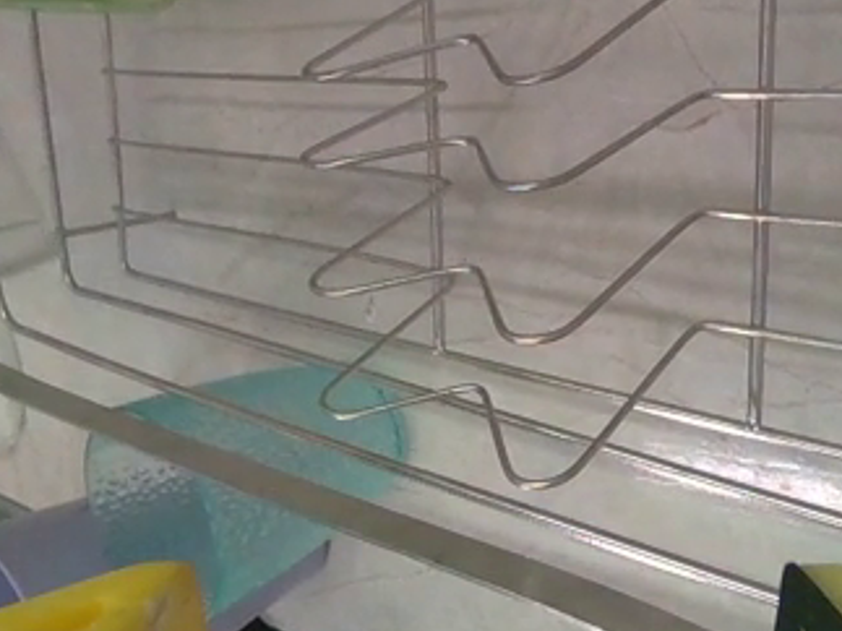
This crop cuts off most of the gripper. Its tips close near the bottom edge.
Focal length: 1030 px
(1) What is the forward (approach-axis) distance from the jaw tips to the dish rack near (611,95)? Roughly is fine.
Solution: 22 cm along the approach axis.
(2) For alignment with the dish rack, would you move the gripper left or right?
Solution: Should be right.
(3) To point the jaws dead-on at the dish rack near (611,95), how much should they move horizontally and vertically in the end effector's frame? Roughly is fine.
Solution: Shift 4 cm to the right and 3 cm down.
